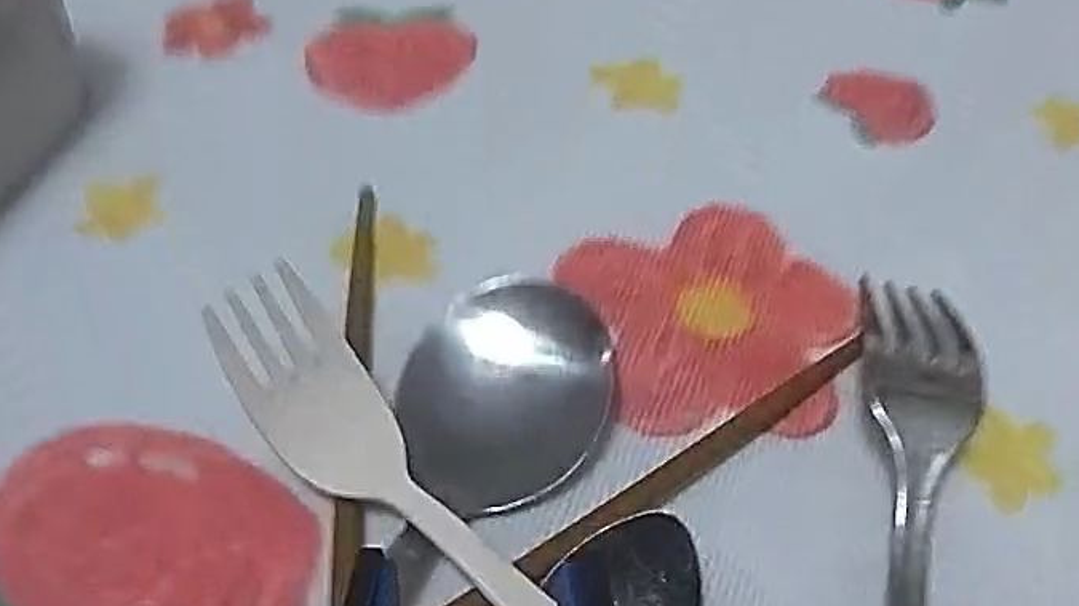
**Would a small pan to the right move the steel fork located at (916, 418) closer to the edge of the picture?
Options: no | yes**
no

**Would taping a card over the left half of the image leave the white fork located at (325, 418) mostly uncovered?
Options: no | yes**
no

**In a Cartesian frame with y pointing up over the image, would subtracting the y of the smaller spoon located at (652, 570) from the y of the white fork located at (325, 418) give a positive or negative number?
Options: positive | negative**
positive

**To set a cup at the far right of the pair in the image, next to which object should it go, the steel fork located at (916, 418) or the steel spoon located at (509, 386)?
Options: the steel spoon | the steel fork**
the steel fork

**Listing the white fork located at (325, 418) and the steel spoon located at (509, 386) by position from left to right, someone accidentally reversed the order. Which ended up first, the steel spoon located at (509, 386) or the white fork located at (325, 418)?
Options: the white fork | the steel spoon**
the steel spoon

